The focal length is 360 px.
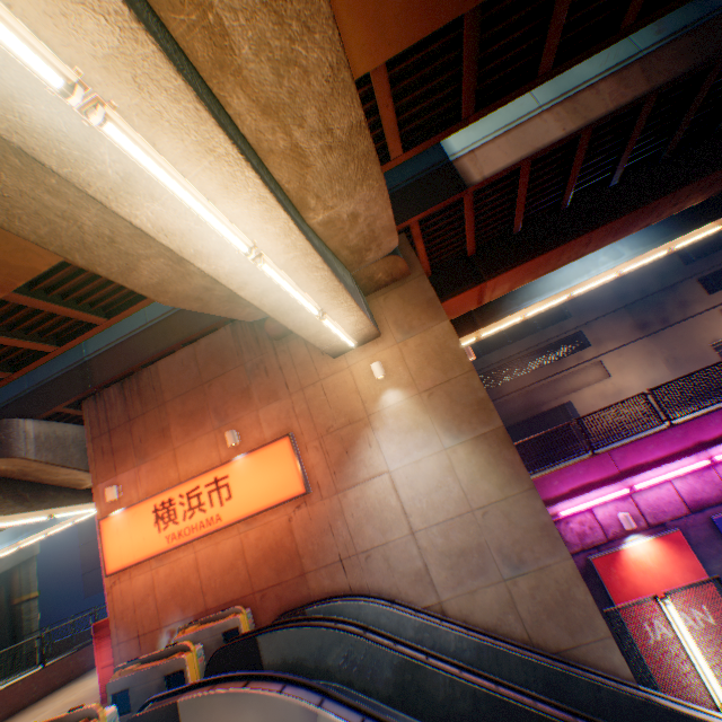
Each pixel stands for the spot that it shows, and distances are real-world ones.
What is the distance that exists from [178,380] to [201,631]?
22.5ft

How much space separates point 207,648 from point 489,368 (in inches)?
1162

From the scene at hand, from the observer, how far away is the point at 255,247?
16.8 ft

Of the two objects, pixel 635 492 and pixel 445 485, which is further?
pixel 635 492

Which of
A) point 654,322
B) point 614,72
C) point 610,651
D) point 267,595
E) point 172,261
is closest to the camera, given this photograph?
point 172,261

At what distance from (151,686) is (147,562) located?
13.1 feet

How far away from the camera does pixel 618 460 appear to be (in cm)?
1141

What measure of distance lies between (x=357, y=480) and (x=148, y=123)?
8.19m

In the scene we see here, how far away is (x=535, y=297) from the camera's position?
58.3 feet

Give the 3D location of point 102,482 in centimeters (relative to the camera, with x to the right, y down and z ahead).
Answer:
(-826, 387, 1152)

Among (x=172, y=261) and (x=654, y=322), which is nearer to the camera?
(x=172, y=261)

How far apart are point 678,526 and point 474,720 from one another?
915cm

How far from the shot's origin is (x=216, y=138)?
356cm

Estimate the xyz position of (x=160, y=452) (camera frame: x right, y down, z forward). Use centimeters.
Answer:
(-619, 284, 1116)

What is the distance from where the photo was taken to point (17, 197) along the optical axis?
3.98 m

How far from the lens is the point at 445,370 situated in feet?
30.5

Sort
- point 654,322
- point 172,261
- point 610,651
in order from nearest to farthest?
point 172,261, point 610,651, point 654,322

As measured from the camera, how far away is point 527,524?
26.4 ft

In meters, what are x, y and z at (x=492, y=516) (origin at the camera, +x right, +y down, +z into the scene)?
(3.01, 3.55, 8.27)

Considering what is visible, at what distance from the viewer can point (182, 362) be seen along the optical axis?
461 inches

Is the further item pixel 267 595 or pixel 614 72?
pixel 614 72

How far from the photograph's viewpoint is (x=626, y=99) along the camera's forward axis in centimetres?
966

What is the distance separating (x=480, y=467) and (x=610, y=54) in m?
11.9
